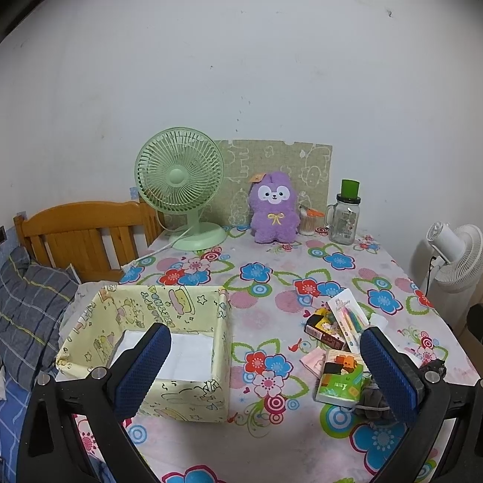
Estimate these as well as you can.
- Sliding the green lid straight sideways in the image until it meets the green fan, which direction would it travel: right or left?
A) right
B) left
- B
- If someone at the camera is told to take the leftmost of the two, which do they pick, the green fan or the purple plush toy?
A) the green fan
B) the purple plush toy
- A
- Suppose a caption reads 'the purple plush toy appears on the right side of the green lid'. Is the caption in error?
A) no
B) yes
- B
